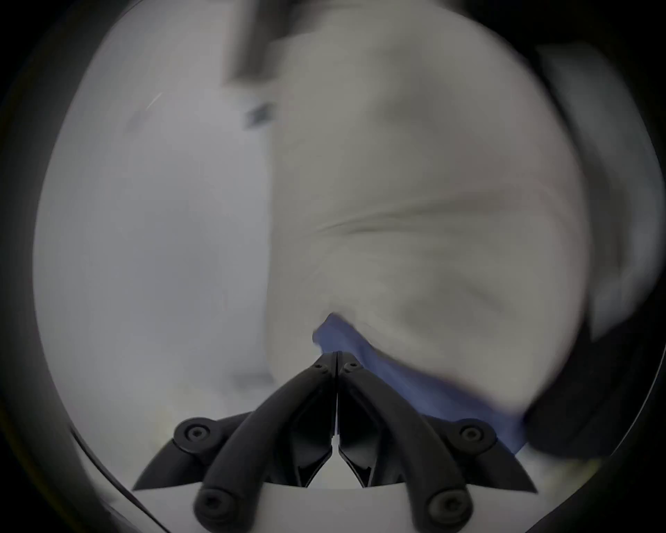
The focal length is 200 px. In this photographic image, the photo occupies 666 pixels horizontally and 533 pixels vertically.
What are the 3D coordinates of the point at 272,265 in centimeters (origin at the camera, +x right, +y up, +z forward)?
(-32.7, 1.0, 102.7)

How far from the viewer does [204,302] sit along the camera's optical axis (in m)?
1.034

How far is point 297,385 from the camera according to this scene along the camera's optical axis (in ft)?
0.242

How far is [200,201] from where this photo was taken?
92.8cm

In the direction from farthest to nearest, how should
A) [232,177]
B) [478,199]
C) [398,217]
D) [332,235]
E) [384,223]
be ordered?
[232,177] → [332,235] → [384,223] → [398,217] → [478,199]

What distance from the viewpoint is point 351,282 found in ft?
1.269

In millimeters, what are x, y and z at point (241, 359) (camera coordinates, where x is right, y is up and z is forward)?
(-662, -662, 1219)

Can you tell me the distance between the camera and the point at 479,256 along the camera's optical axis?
0.184m

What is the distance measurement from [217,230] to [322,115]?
0.864 metres

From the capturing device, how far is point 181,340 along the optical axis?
3.240 ft

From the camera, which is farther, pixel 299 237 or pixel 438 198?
pixel 299 237

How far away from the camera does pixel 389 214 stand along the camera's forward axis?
30.4 centimetres

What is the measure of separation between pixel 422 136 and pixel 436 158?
0.155 ft

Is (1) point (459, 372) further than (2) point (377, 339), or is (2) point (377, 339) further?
(2) point (377, 339)

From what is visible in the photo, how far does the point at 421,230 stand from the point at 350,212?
6.86 inches

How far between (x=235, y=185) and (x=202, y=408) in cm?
130.1

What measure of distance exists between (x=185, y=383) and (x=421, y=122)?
184.4 cm

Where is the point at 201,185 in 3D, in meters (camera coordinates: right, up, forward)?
(-0.764, 0.473, 0.912)

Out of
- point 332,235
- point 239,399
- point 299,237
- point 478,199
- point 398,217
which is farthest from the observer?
point 239,399

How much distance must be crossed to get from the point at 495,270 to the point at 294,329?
0.611m

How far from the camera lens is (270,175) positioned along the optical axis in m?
1.103

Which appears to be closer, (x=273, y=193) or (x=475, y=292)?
(x=475, y=292)

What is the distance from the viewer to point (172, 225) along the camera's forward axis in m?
0.865
